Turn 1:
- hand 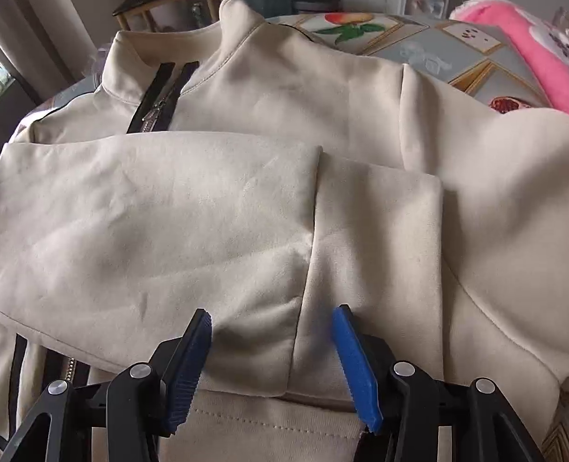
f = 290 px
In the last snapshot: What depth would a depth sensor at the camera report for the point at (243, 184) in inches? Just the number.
4.9

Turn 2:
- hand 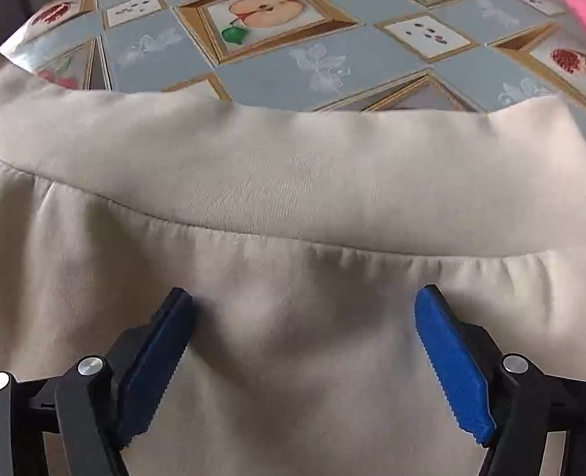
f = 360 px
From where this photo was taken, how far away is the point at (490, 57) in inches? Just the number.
8.9

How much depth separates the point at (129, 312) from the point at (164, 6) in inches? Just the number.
6.8

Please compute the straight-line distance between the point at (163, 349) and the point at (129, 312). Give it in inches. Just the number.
1.1

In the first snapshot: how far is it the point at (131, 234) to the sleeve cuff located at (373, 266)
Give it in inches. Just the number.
4.4

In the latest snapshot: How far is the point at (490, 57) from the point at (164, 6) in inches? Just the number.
12.1

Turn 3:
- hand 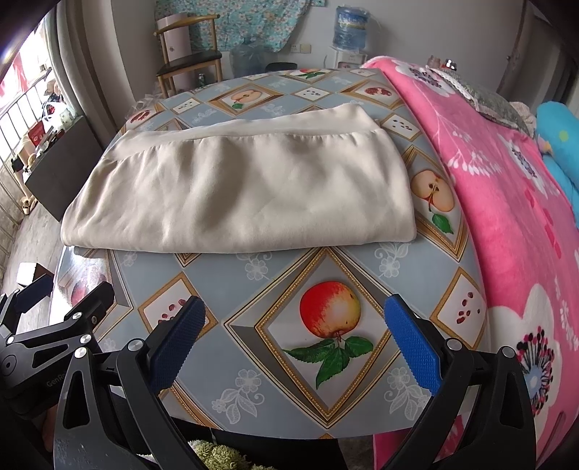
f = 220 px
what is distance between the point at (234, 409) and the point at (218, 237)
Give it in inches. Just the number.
6.3

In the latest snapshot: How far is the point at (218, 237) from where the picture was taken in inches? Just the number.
7.9

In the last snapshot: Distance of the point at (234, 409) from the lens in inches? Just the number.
5.7

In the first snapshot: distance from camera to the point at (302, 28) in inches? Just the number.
8.4

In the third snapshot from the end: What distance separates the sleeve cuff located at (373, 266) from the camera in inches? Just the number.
4.4

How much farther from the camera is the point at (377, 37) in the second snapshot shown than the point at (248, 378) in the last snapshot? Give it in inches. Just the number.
3.3

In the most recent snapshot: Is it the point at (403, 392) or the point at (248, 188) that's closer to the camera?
point at (403, 392)

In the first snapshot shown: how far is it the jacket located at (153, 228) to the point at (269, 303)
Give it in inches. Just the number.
2.6

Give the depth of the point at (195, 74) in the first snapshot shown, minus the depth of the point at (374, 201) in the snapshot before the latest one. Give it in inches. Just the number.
1.8

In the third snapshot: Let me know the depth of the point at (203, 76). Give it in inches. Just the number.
53.7

